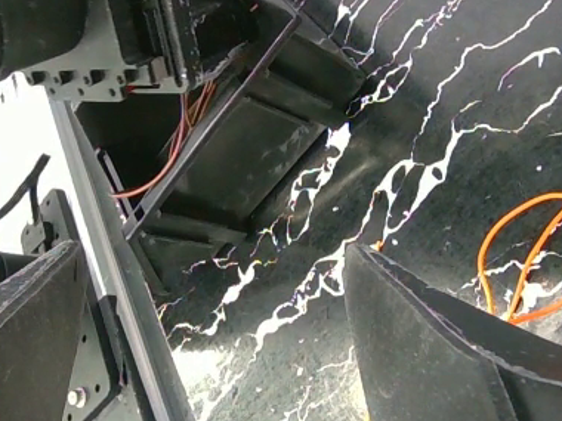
Could you estimate how far pixel (73, 398) is from the camera?

about 0.399 metres

Between pixel (403, 130) and pixel (215, 331), which is further from where the shot was taken?

pixel (215, 331)

When you look at this picture and think about how far things are from the camera, which would you say is nearer, pixel (154, 367) or pixel (327, 398)?

pixel (327, 398)

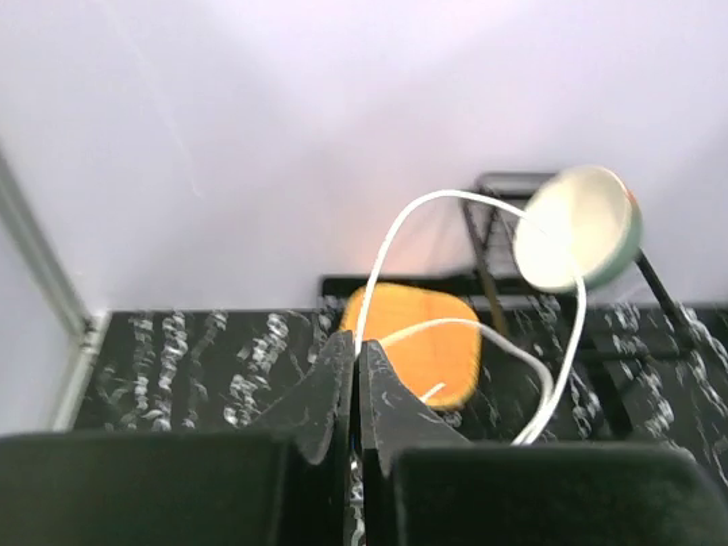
Could you estimate how far pixel (407, 76) is from the camera?

about 0.594 metres

Between pixel (70, 77) and pixel (64, 226), which is further from where the shot was taken?

pixel (64, 226)

When you look at this picture and think about how far things are from the camera, which would you say is nearer, pixel (52, 118) or pixel (685, 438)?

pixel (52, 118)

